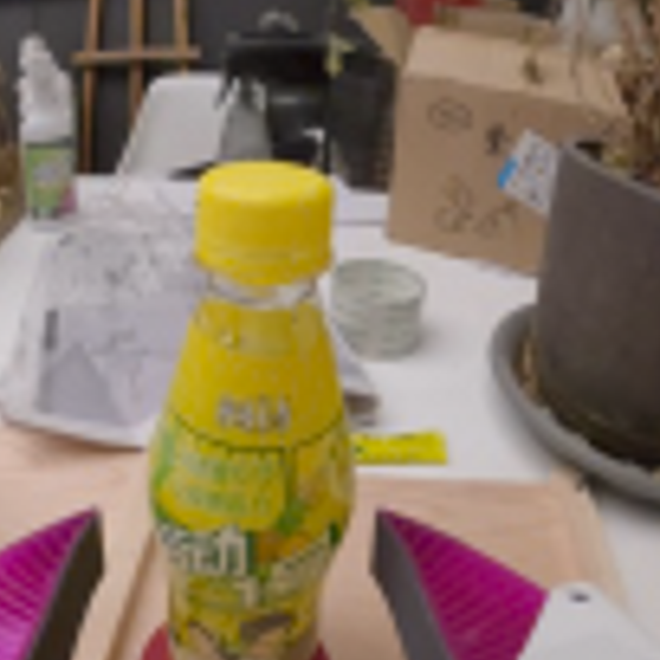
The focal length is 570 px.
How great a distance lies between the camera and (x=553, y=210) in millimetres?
391

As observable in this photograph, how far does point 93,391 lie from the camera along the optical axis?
38.9 centimetres

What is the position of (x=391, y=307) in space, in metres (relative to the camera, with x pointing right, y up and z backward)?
(0.051, 0.018, -0.466)

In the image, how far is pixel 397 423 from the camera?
41.8 centimetres

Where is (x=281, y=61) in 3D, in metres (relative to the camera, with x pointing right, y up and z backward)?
(-0.166, 1.077, -2.094)

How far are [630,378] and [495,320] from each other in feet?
0.777

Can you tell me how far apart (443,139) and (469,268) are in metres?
0.159

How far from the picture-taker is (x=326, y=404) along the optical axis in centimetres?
14.2

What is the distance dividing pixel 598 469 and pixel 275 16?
1.776 meters

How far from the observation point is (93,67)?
207.8cm

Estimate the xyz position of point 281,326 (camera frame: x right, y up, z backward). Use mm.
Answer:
(-11, 1, -125)

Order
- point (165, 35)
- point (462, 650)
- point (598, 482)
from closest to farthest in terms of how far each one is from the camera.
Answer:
1. point (462, 650)
2. point (598, 482)
3. point (165, 35)

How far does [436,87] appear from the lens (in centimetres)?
60.9

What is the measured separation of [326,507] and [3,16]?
2.645 metres

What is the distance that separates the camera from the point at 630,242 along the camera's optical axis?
1.017 ft

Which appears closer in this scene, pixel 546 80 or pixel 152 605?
pixel 152 605

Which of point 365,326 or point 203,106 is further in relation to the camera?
point 203,106

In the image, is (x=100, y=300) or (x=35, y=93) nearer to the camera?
(x=100, y=300)

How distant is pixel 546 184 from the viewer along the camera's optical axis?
2.032 ft

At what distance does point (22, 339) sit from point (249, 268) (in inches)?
15.71

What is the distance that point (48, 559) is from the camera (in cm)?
11.9

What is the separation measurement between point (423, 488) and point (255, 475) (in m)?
0.246

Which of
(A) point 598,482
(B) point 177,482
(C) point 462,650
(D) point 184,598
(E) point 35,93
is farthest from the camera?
(E) point 35,93
